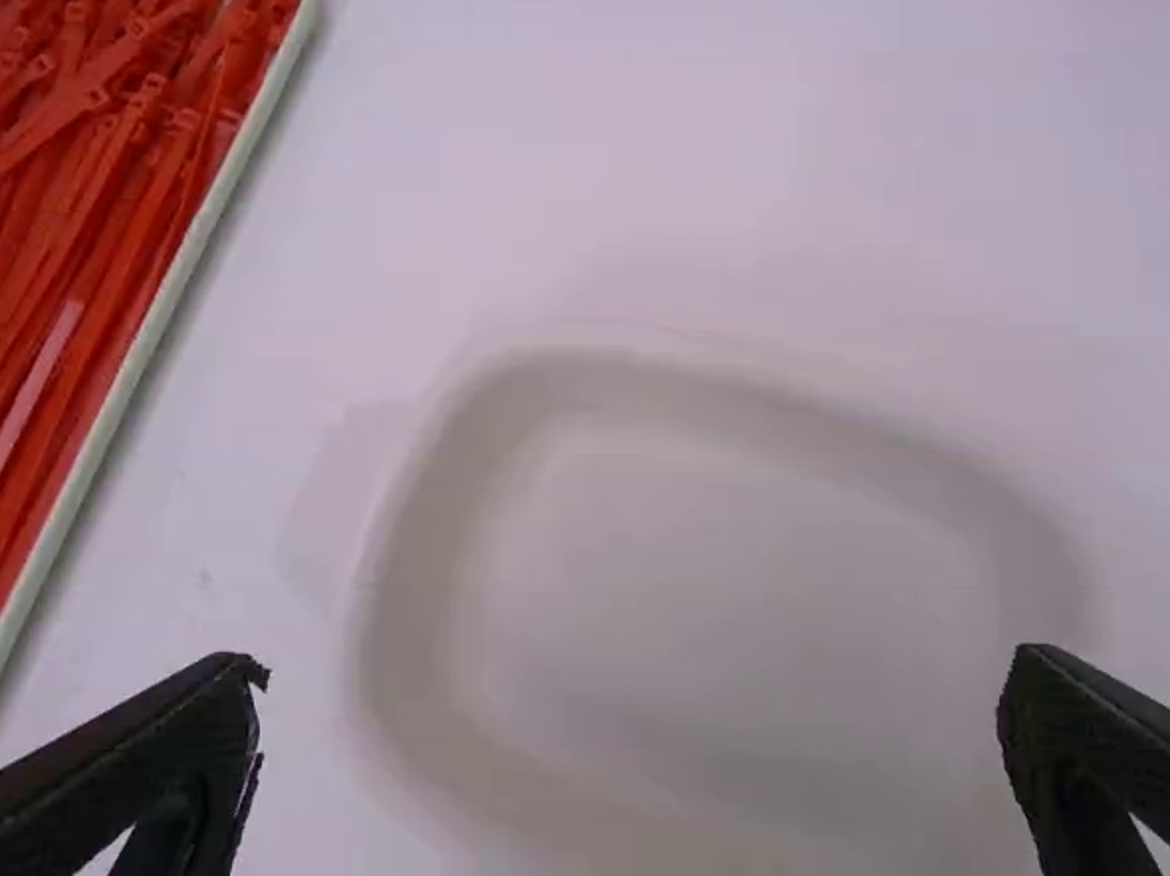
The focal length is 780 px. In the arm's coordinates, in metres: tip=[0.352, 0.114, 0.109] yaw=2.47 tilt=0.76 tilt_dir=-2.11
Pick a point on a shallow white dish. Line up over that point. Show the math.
Shallow white dish: at (724, 579)
Spot straight below the gripper: (697, 666)
Error right in the picture ≈ 0.009 m
Error up in the picture ≈ 0.025 m
Picture right, in the arm's axes = (cos(yaw), sin(yaw)) = (cos(2.47), sin(2.47)) = (-0.783, 0.622)
Picture up, in the arm's axes = (-sin(yaw), cos(yaw)) = (-0.622, -0.783)
Move = error right × picture right + error up × picture up = 0.009 × (-0.783, 0.622) + 0.025 × (-0.622, -0.783) = (-0.023, -0.014) m
New position = tip + move = (0.352, 0.114) + (-0.023, -0.014) = (0.329, 0.100) m
Distance to move = √((-0.023)² + (-0.014)²) = 0.027 m
Lined up to begin with (within 0.02 m)? 0.027 ≥ 0.02, so no
